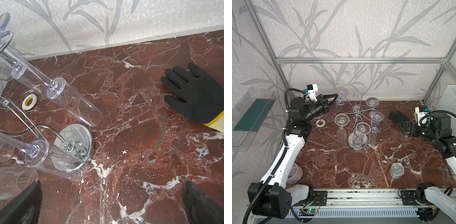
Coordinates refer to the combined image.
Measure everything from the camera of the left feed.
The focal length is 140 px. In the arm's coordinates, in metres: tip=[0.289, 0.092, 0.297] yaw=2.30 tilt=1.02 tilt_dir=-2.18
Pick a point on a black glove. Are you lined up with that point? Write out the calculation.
Black glove: at (196, 96)
Going straight down, the gripper lands at: (151, 189)
Offset right in the image ~ 0.142 m
Offset up in the image ~ 0.192 m
Image right, in the arm's axes = (cos(yaw), sin(yaw)) = (cos(2.30), sin(2.30)) = (-0.666, 0.746)
Image up, in the arm's axes = (-sin(yaw), cos(yaw)) = (-0.746, -0.666)
Move = offset right * image right + offset up * image up = 0.142 * (-0.666, 0.746) + 0.192 * (-0.746, -0.666) = (-0.238, -0.022) m
Target = tip + move = (0.289, 0.092) + (-0.238, -0.022) = (0.051, 0.070) m
Length of the move = sqrt((-0.238)**2 + (-0.022)**2) = 0.239 m
Lined up (within 0.02 m)? 0.239 >= 0.02, so no
